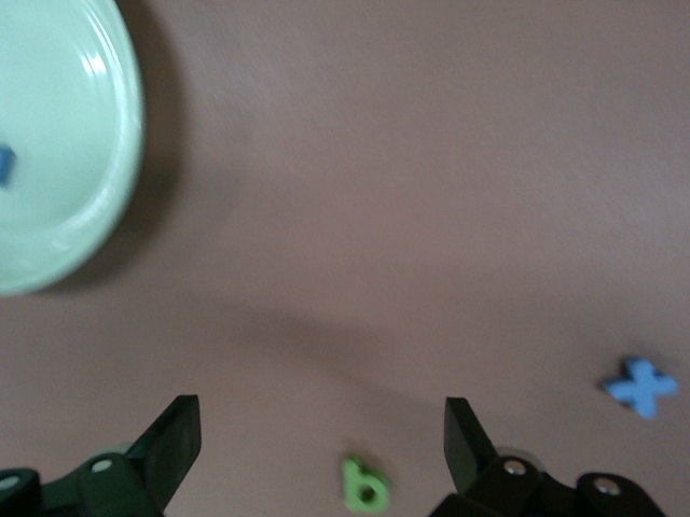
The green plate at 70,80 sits 8.5 inches from the gripper's fingertips.
